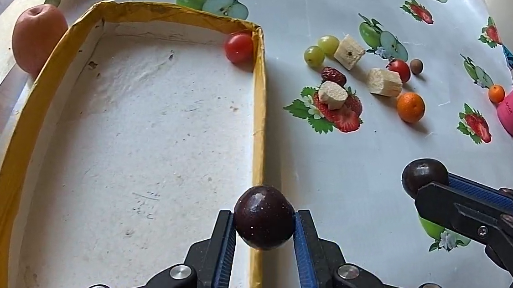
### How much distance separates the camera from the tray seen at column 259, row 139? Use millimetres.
206 mm

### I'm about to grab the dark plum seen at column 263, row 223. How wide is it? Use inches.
1.0 in

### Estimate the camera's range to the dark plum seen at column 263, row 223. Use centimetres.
11.0 cm

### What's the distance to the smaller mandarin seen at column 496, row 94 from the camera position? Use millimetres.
378 mm

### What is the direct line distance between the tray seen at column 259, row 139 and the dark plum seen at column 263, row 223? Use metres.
0.103 m

